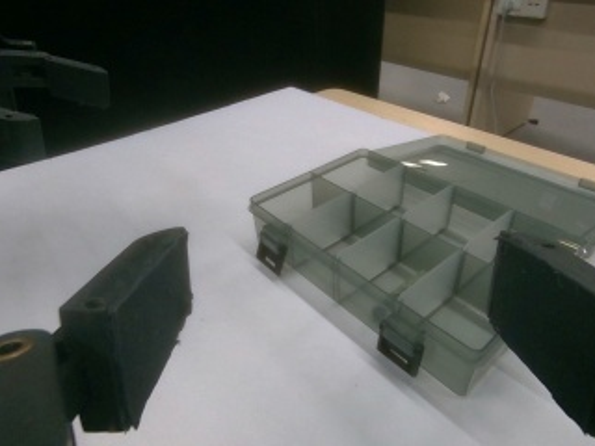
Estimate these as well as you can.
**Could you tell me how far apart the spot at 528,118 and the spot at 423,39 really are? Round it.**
They're about 80 centimeters apart.

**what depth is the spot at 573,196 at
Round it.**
It's 35 centimeters away.

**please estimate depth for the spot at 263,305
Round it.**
The camera is 28 centimeters from the spot at 263,305.

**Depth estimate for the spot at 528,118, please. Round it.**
It's roughly 214 centimeters from the lens.

